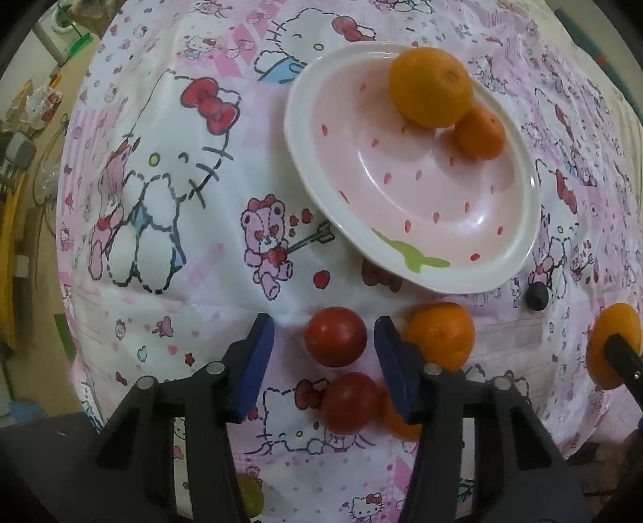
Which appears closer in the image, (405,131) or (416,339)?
(416,339)

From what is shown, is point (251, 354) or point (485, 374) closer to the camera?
point (251, 354)

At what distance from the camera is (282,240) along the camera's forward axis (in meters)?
0.128

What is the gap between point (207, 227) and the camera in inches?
4.52

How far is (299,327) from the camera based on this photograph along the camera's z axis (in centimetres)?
12.6

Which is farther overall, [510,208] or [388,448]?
[510,208]

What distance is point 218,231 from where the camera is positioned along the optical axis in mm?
117

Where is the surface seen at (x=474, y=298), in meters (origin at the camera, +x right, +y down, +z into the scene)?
(0.102, 0.027, 0.144)

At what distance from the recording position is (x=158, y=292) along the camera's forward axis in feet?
0.346

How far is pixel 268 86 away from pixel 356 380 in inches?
7.30

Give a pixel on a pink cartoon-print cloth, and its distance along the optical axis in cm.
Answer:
[169,225], 10.8 cm

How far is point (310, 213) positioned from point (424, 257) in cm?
6.9

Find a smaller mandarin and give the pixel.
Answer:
[480, 133]

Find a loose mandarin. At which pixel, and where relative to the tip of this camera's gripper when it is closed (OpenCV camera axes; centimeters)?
[440,336], offset (6.1, 0.5, -1.8)

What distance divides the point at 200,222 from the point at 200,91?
8.4cm

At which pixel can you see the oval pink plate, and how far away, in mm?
[408,274], 116 mm

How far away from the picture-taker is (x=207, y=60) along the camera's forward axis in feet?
0.381

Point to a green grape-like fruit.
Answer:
[251, 497]

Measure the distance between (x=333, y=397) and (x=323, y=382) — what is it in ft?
0.046

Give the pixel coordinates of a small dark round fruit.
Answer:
(537, 297)

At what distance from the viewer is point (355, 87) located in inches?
5.77

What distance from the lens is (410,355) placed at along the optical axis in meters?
0.084

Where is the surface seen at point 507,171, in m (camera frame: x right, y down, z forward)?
(0.154, -0.072, 0.155)
